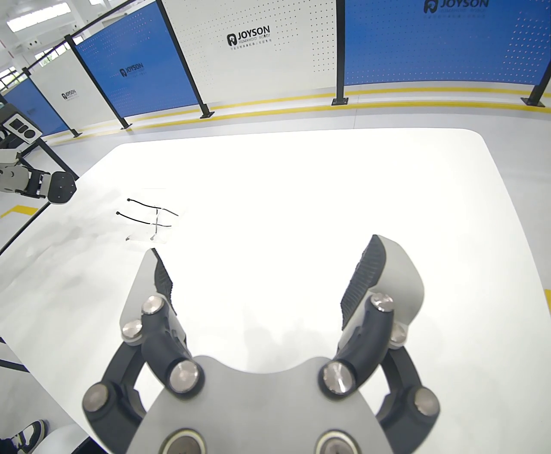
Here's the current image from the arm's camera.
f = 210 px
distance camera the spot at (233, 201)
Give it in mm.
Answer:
373 millimeters
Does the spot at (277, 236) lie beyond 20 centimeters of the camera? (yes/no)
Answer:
yes
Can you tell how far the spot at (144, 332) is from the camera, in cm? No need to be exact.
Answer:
7 centimeters
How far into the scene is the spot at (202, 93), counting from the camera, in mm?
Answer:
1989 millimeters
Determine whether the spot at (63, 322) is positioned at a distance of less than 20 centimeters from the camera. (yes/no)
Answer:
no
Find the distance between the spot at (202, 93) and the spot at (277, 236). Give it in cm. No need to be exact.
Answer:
225 centimeters
